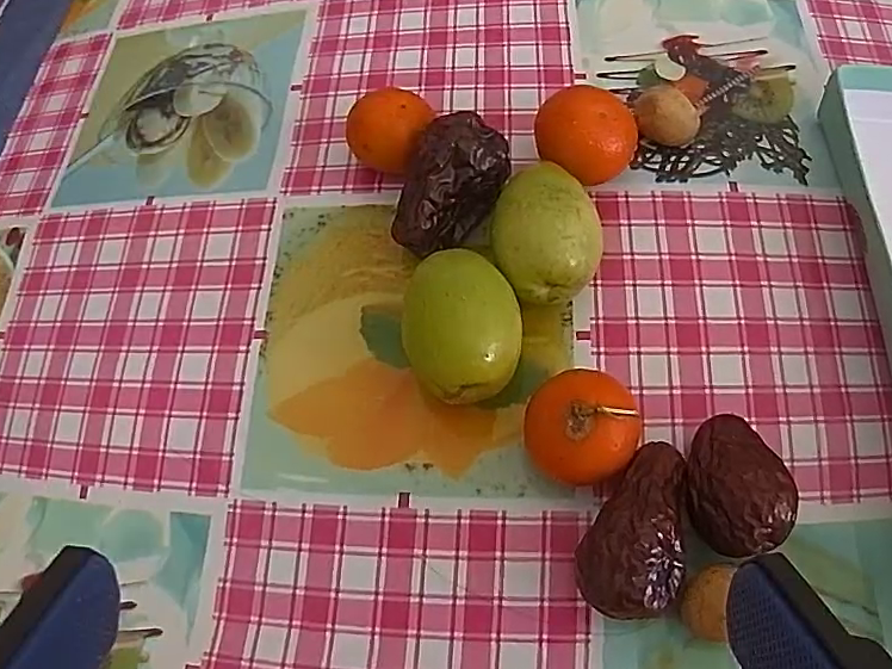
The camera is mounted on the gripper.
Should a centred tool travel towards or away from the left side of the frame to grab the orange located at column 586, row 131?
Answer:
away from
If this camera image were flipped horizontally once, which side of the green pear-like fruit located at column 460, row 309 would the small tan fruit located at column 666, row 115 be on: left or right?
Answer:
left
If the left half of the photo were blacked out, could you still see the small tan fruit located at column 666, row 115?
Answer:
yes
